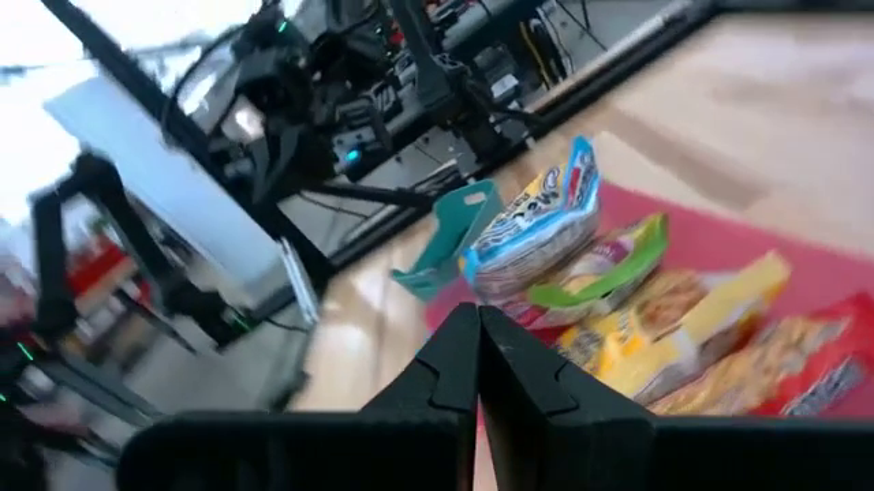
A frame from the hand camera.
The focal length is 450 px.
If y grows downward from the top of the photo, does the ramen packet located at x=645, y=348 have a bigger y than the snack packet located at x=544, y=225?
yes
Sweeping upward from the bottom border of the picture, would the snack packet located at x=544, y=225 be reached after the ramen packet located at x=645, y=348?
yes
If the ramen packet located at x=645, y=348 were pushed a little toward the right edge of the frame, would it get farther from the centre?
yes
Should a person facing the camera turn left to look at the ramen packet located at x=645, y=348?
yes
